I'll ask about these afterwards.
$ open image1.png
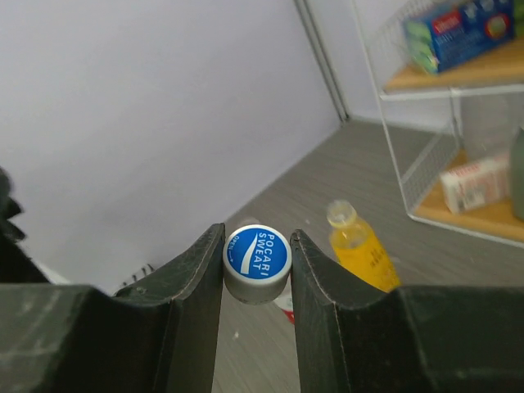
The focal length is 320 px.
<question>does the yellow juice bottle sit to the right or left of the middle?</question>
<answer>right</answer>
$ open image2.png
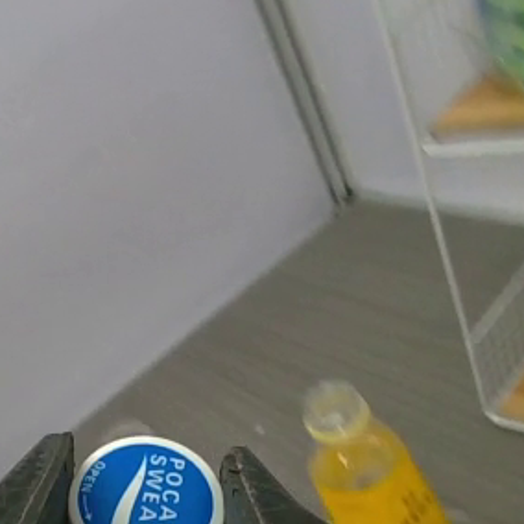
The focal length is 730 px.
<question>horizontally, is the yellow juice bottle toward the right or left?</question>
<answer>right</answer>
